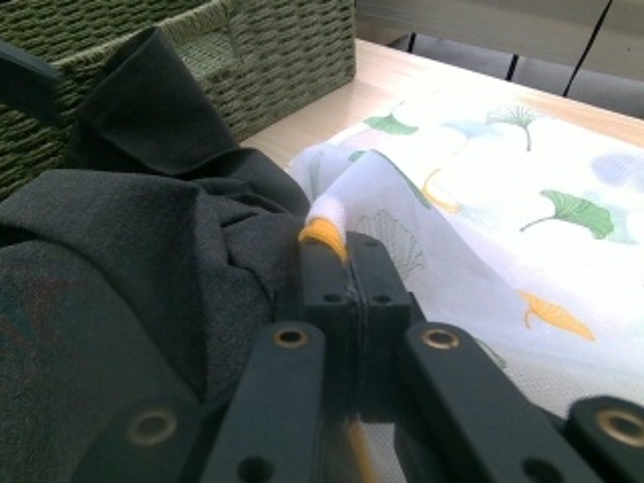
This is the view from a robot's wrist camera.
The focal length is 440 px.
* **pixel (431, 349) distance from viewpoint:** 6.9 centimeters
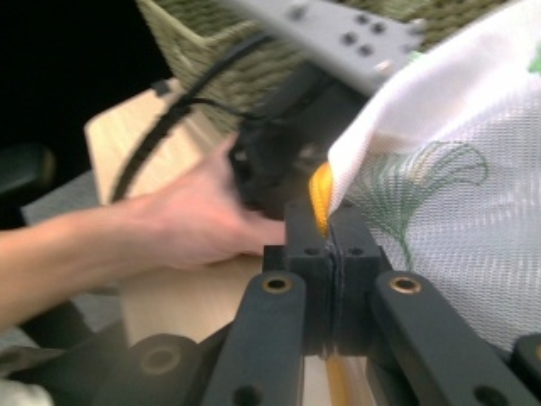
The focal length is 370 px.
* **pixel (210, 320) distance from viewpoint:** 23.8 centimeters
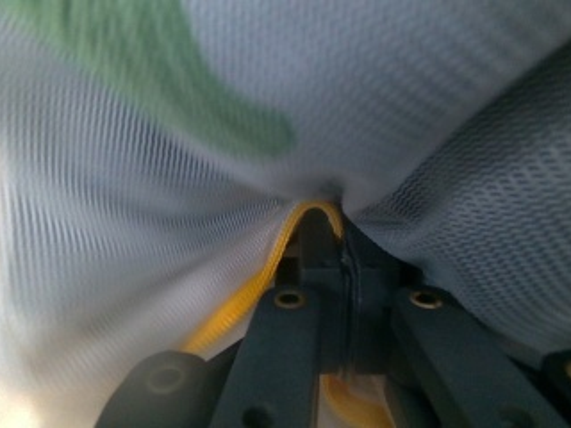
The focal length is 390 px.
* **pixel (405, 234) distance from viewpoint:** 8.3 centimeters
